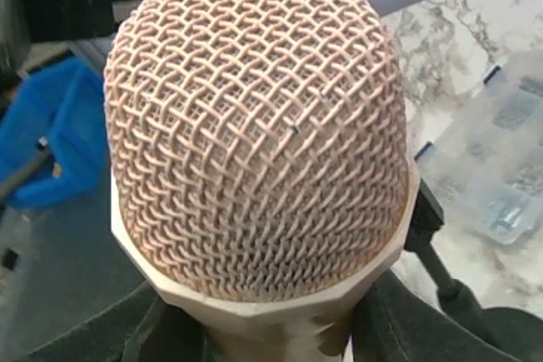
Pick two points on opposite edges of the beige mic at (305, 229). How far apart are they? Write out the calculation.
Real size ≈ 4.2 cm
Edges: (118, 240), (407, 224)
Apparent size = √((407 - 118)² + (240 - 224)²) = 289 px
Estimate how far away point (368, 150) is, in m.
0.073
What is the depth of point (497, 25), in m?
0.734
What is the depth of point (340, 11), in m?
0.075
